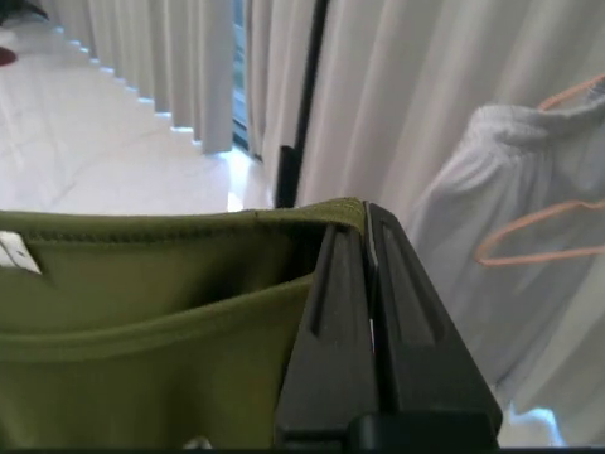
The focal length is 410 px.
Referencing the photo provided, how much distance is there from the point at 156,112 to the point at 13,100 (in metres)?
0.747

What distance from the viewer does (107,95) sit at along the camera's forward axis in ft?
7.973

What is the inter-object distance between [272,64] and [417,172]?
2.586 ft

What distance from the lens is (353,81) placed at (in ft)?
4.399

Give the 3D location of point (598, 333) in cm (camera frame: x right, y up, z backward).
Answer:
(73.8, -26.7, -97.4)

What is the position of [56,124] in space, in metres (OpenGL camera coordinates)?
(-1.255, 0.524, -2.140)

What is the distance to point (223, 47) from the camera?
1885 millimetres

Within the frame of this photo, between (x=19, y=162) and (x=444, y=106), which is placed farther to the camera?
(x=19, y=162)

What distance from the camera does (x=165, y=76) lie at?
2215 millimetres

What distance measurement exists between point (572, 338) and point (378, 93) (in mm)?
883

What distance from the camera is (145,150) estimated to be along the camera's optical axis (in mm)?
2042

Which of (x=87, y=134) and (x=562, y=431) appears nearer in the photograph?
(x=562, y=431)

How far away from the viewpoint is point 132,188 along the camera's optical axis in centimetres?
181.4

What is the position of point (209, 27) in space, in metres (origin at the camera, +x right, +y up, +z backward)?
(-0.409, 0.882, -1.821)

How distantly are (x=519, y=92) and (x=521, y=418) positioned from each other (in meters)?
0.927

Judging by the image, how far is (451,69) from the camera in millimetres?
1075

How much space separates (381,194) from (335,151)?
240 millimetres

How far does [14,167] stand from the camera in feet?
5.998

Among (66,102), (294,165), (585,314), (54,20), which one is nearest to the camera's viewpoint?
(294,165)

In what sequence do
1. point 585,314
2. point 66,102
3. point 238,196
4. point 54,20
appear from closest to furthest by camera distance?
point 585,314 < point 238,196 < point 66,102 < point 54,20

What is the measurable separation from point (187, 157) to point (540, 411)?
179.1cm

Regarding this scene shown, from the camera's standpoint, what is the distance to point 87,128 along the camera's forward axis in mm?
2141

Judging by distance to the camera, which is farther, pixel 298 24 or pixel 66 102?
pixel 66 102
